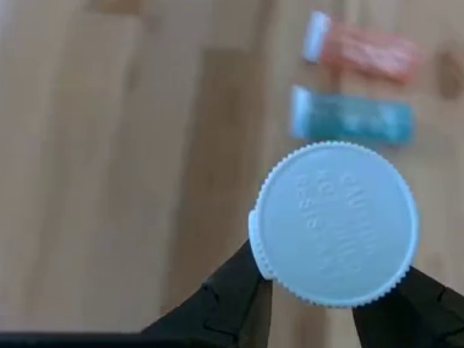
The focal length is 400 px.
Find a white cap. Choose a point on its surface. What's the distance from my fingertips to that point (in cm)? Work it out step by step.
Where the fingertips would meet: pixel (317, 256), depth ≈ 11.0 cm
White cap: pixel (333, 219), depth ≈ 6.7 cm
Forward = object depth - fingertip depth = 6.7 - 11.0 = -4.3 cm
Right of the fingertips ≈ -0.1 cm
Down from the fingertips ≈ -1.4 cm
Distance = √(forward² + right² + down²) = √((-4.3)² + (-0.1)² + (-1.4)²) = 4.5 cm
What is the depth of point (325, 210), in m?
0.07
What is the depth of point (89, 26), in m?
0.25
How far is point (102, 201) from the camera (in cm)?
21.7
